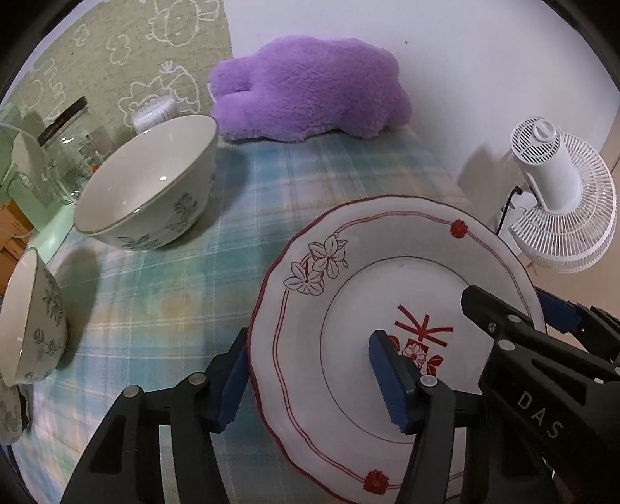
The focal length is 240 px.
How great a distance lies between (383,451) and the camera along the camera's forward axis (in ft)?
0.290

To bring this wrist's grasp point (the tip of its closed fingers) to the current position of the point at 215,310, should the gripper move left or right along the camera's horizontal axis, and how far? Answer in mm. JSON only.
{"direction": "left", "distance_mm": 62}

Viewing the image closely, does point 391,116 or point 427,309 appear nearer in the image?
point 427,309

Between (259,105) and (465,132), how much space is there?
1.261 ft

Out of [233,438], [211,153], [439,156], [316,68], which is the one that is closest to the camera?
[233,438]

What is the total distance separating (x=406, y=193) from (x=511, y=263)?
0.107 m

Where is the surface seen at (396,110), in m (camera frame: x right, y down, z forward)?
(0.093, -0.177, 0.207)

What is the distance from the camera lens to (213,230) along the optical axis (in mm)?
174

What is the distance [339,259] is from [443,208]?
0.256 ft

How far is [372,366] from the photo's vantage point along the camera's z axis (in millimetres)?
106

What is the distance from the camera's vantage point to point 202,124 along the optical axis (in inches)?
5.51

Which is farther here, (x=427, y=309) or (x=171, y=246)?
(x=171, y=246)

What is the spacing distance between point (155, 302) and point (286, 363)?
11.4 cm

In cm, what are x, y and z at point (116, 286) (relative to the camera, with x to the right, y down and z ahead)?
(-16.6, 1.4, 15.2)

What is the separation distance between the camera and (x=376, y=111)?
0.202 metres

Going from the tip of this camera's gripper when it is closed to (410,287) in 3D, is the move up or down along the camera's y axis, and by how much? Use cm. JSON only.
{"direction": "up", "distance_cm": 2.5}

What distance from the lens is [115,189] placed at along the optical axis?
5.51 inches

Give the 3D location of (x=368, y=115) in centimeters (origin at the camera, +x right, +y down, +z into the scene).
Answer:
(5.9, -16.2, 20.5)

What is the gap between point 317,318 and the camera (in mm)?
123

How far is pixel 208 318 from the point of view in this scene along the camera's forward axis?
14.0cm

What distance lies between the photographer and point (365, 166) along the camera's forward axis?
0.673 feet

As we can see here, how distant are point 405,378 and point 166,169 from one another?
0.219 metres

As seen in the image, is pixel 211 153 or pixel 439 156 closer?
pixel 211 153

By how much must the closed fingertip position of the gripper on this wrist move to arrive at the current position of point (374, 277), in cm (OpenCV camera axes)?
(3.7, -3.1, 0.7)

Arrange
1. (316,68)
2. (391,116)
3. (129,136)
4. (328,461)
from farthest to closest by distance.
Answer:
(129,136), (391,116), (316,68), (328,461)

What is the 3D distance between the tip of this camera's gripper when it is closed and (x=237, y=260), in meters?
0.073
